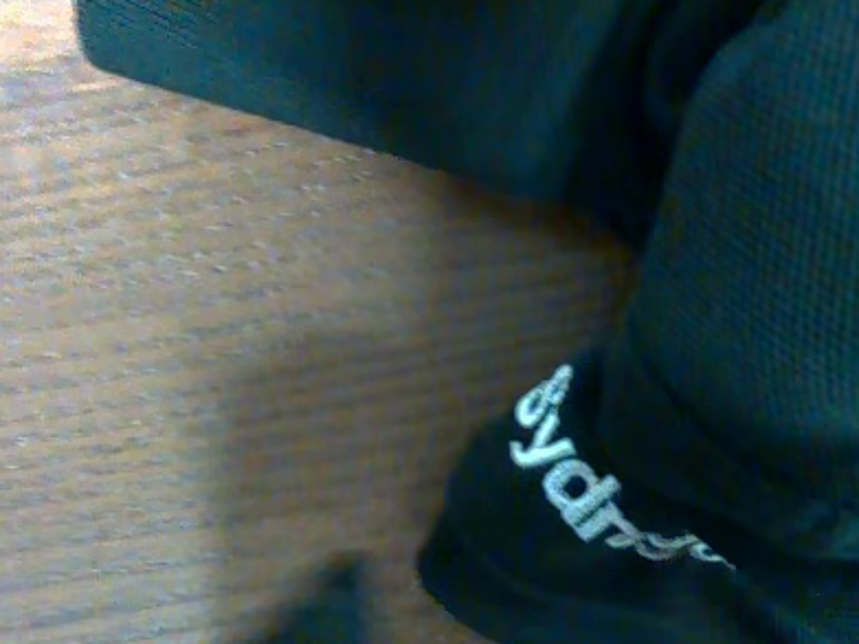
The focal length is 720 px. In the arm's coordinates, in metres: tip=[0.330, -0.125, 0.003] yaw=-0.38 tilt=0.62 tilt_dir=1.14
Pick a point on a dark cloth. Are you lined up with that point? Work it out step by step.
Dark cloth: at (838, 508)
Spot straight below the gripper: (511, 579)
Offset right in the image: about 0.036 m
Offset up in the image: about 0.011 m
Image right, in the arm's axes = (cos(yaw), sin(yaw)) = (cos(-0.38), sin(-0.38)) = (0.929, -0.371)
Image up, in the arm's axes = (-sin(yaw), cos(yaw)) = (0.371, 0.929)
Move = offset right * image right + offset up * image up = 0.036 * (0.929, -0.371) + 0.011 * (0.371, 0.929) = (0.038, -0.003) m
New position = tip + move = (0.330, -0.125) + (0.038, -0.003) = (0.368, -0.128) m
Length of the move = sqrt(0.038^2 + (-0.003)^2) = 0.038 m
Lined up (within 0.02 m)? 0.038 >= 0.02, so no
